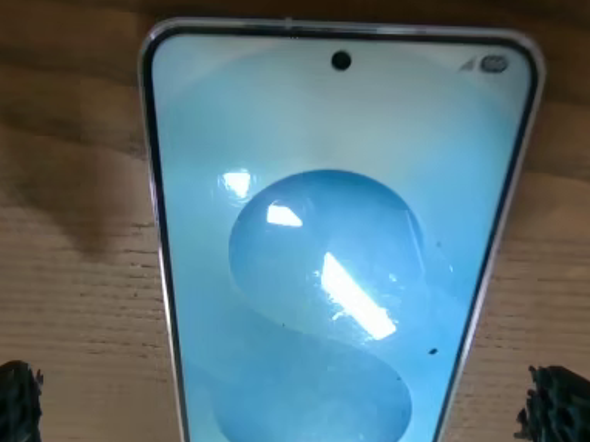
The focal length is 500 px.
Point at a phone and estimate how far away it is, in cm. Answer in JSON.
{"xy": [337, 130], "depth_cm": 9.1}
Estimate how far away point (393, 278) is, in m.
0.107
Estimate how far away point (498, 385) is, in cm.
13.6
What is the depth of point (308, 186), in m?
0.097
